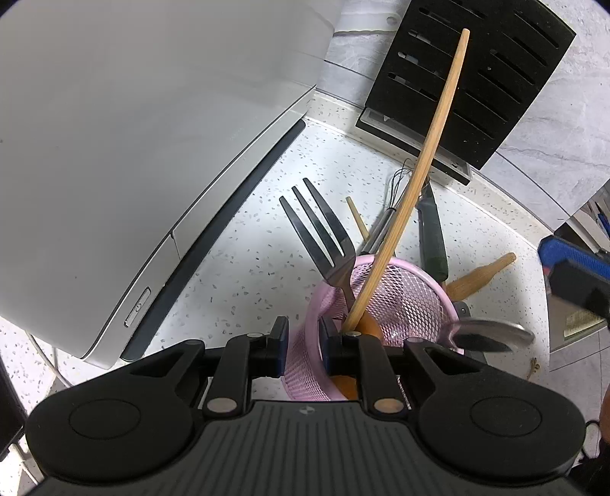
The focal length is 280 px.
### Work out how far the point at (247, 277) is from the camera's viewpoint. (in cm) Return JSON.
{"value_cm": 23.0}

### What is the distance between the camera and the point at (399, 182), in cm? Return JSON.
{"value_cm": 34.6}

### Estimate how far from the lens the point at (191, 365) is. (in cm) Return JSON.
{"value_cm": 7.7}

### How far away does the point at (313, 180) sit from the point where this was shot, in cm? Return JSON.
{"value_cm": 30.6}

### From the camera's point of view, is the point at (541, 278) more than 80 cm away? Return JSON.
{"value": false}

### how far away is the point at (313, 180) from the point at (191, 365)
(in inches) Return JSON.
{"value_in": 10.2}

